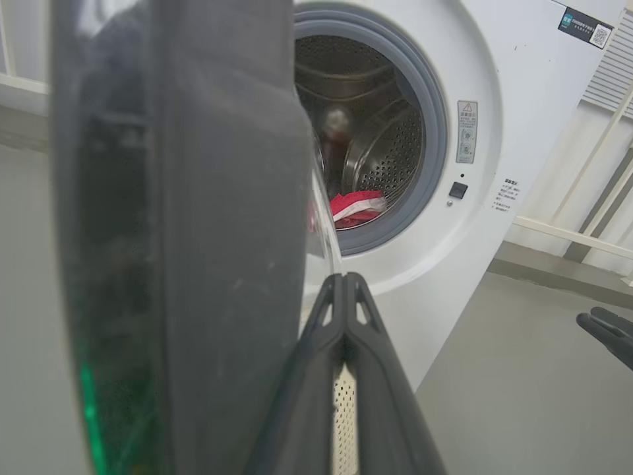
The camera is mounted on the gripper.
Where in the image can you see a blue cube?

I can't spot any blue cube.

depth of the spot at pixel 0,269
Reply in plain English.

I'd estimate 76.9 centimetres.

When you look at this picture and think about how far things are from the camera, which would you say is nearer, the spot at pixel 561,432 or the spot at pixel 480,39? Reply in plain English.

It's the spot at pixel 480,39.

